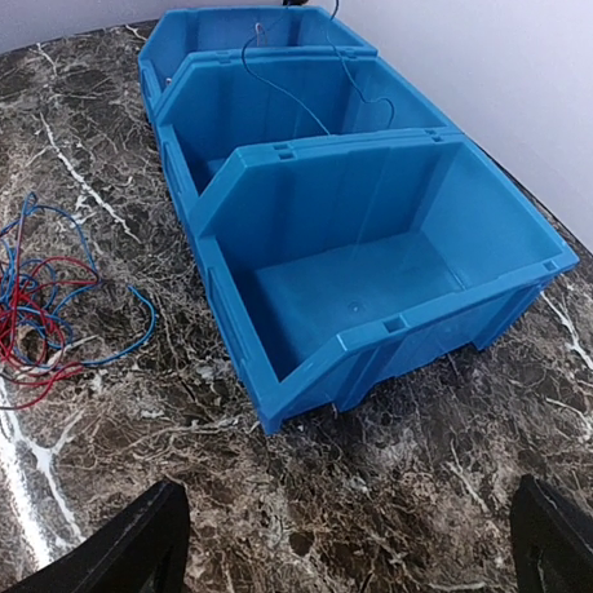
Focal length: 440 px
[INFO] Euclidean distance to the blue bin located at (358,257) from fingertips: 31.2 cm.
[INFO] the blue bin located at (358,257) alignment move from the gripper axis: Right: 0.7 cm; down: 6.1 cm.
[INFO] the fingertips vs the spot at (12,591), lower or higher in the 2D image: Higher.
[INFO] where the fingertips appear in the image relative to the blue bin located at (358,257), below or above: Below.
